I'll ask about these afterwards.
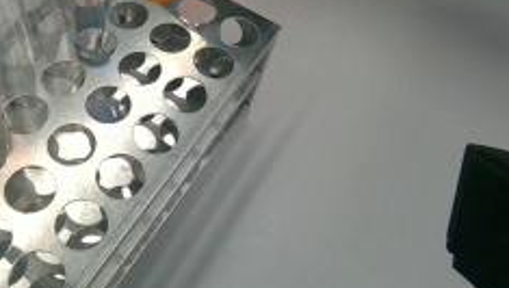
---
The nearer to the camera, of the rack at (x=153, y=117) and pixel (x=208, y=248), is the rack at (x=153, y=117).
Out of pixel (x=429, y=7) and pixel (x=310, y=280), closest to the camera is pixel (x=310, y=280).
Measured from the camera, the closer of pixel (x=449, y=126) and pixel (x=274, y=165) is pixel (x=274, y=165).
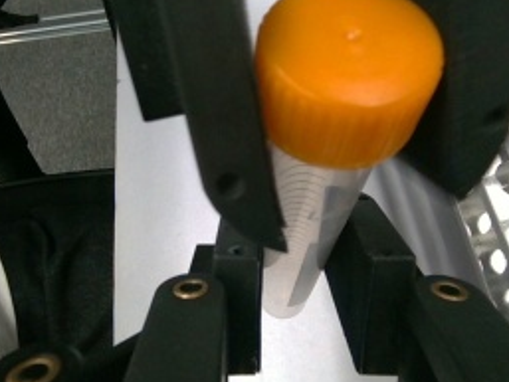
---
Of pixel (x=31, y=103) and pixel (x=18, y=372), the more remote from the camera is pixel (x=31, y=103).
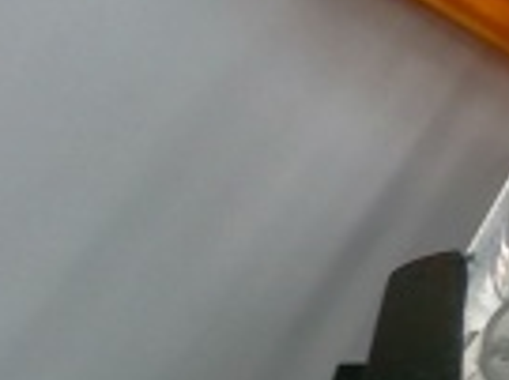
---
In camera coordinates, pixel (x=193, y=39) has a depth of 26 centimeters.
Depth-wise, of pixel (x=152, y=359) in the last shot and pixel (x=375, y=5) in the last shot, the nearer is pixel (x=152, y=359) in the last shot.
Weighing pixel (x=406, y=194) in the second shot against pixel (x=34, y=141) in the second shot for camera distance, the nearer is pixel (x=406, y=194) in the second shot.
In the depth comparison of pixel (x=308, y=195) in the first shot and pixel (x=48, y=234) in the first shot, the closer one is pixel (x=48, y=234) in the first shot.
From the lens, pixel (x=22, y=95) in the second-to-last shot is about 111 centimeters away.
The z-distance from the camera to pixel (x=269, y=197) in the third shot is 24 centimeters.
